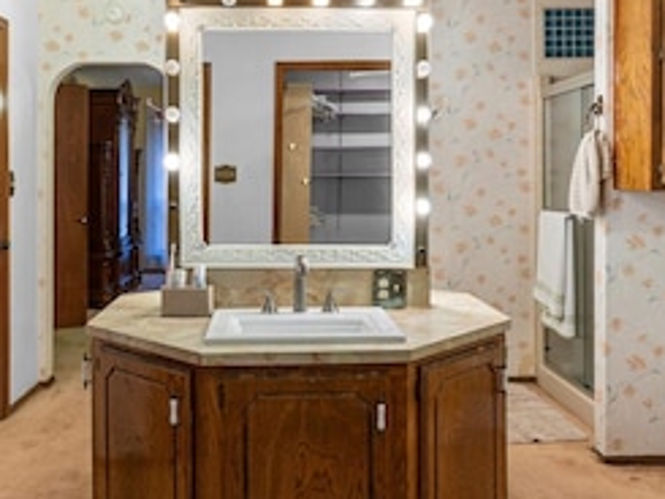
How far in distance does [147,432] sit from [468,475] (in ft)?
3.14

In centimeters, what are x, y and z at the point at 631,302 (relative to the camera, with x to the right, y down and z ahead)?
(131, 22, 366)

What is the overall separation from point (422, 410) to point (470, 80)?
9.48ft

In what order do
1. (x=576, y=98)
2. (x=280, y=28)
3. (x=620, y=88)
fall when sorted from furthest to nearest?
(x=576, y=98) > (x=620, y=88) > (x=280, y=28)

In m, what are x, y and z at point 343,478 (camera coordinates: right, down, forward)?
(0.02, 0.61, 2.27)

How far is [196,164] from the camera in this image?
2983 millimetres

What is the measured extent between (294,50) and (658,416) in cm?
229

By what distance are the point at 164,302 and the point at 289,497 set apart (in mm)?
788

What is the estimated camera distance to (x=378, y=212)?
3.04m

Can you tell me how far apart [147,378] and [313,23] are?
4.72 ft

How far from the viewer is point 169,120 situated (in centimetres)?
295

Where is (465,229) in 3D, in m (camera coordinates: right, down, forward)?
(0.78, -0.14, 4.82)

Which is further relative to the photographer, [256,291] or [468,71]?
[468,71]

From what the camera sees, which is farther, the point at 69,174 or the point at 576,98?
the point at 69,174

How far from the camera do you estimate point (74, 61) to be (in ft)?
15.1

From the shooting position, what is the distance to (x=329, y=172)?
9.92ft

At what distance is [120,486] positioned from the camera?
8.17ft

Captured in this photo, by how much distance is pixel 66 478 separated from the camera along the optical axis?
3443 mm

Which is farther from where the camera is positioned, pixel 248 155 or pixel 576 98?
pixel 576 98

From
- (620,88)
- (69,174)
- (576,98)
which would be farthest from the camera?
(69,174)

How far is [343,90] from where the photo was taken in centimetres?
301

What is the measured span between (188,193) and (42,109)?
2.07 m

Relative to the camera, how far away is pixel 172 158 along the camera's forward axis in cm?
298
